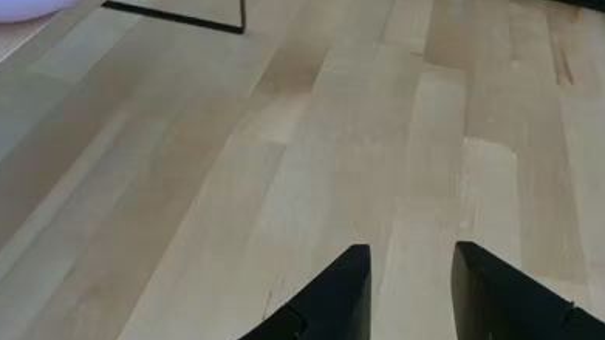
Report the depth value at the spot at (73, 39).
49.5 centimeters
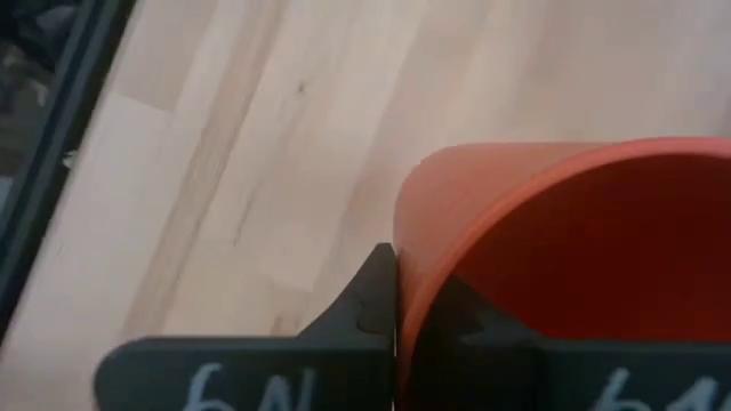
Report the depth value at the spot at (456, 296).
7.3 centimeters
